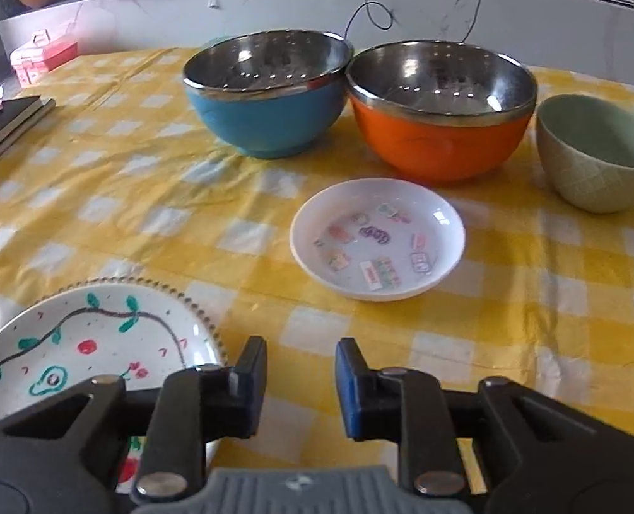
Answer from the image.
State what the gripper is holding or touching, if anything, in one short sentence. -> The gripper is open and holding nothing.
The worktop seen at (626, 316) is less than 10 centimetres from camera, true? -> No
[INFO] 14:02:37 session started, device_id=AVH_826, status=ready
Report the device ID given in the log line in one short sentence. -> The device ID is AVH_826.
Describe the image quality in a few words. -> Slightly soft, with glare on shiny surfaces.
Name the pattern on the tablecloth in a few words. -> Yellow and white checks.
